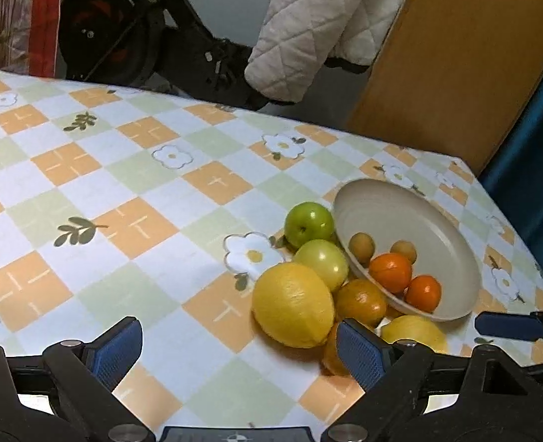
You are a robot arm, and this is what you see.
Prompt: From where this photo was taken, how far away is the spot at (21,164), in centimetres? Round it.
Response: Its depth is about 31 cm.

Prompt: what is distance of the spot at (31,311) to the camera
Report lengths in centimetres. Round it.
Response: I'd estimate 22 cm.

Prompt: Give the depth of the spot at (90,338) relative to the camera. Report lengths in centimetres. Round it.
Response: 22 cm.

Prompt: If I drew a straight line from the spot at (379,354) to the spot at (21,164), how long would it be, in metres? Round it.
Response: I get 0.36 m.

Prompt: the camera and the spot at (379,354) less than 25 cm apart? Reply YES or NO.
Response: YES

